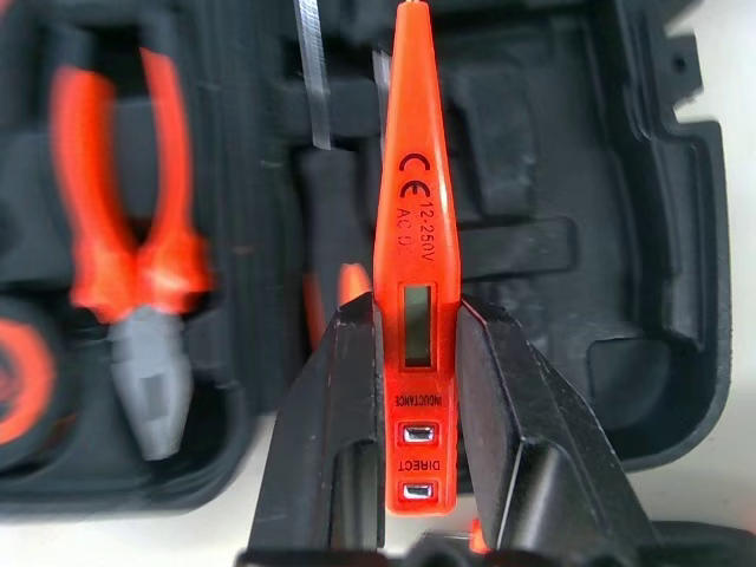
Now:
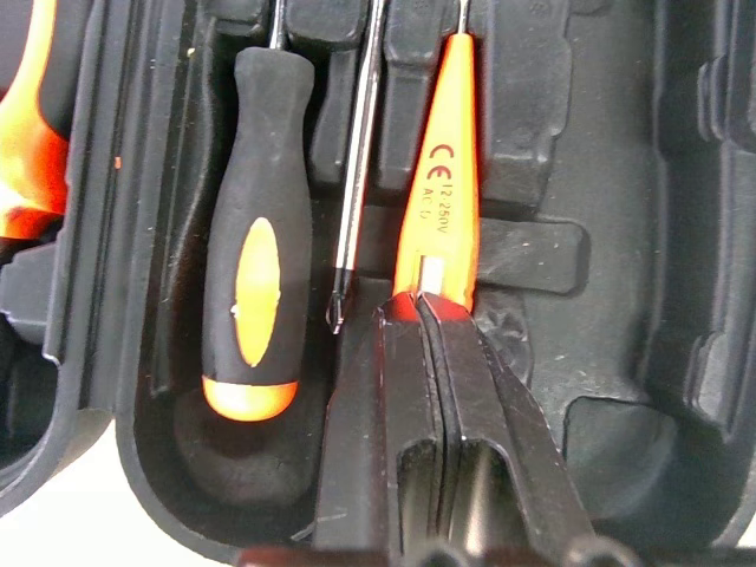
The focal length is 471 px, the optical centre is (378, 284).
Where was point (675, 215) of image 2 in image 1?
[634, 195]
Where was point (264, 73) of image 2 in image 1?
[324, 168]
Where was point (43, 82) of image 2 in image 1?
[186, 207]
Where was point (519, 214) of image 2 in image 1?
[520, 220]
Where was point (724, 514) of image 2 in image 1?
[708, 400]
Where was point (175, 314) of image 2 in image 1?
[300, 340]
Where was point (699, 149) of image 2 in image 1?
[637, 148]
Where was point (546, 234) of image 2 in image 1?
[543, 229]
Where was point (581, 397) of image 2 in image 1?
[596, 342]
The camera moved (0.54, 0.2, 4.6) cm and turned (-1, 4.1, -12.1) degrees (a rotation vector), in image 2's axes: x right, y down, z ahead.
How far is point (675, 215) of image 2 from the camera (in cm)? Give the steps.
Same point in image 1: (634, 195)
Lens distortion: small
Corrected for the turn = (634, 195) rotated by (1, -4.1, 12.1) degrees = (606, 240)
Parallax in x = 606 - 675 = -69 px
Pixels from centre = 606 - 378 = 228 px
Depth = (focal length * move right - pixels from centre * move ahead) / parallax = (471 * 0.54 - 228 * 4.6) / (-69) = (254.34 - 1048.8) / (-69) = -794.46 / (-69) = 11.5 cm
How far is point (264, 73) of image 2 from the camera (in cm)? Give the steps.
Same point in image 1: (324, 168)
Lens distortion: small
Corrected for the turn = (324, 168) rotated by (1, -4.1, 12.1) degrees = (316, 146)
Parallax in y = 146 - 73 = 73 px
Pixels from centre = 146 - 284 = -138 px
Depth = (focal length * move down - pixels from centre * move ahead) / parallax = (471 * 0.2 - (-138) * 4.6) / 73 = (94.2 - (-634.8)) / 73 = 729 / 73 = 10.0 cm
